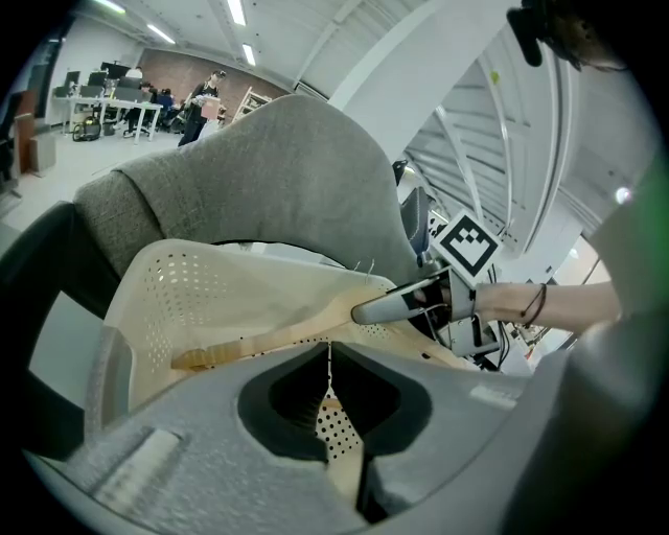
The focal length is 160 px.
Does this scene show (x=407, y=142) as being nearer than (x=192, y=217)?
No

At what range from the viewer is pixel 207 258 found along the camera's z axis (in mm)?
131

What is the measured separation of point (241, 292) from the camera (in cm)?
17.0

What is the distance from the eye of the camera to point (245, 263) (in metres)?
0.15

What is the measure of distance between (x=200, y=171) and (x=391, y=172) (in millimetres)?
327

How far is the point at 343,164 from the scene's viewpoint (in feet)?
0.87

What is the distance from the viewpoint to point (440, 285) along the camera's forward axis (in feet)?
0.53

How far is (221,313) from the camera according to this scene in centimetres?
17.3

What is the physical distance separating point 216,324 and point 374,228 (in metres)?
0.33

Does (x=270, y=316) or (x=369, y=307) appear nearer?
(x=369, y=307)

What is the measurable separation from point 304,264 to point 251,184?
0.14 m

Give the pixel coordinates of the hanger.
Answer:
(241,344)

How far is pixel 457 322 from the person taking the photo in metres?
0.14

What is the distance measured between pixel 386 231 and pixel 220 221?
301mm

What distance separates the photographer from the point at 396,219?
1.032ft

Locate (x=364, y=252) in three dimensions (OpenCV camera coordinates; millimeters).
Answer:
(72, -29, 347)

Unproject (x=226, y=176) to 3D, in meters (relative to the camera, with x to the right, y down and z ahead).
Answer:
(-0.124, -0.105, 0.151)
